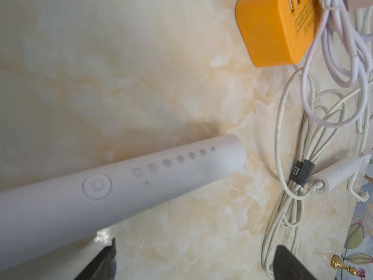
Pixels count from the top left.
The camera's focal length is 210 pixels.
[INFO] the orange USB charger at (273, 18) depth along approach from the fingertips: 8.0 centimeters
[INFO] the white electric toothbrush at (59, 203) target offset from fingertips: Left 4.8 centimeters / up 3.5 centimeters / back 0.5 centimeters
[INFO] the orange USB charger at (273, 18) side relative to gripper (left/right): Right
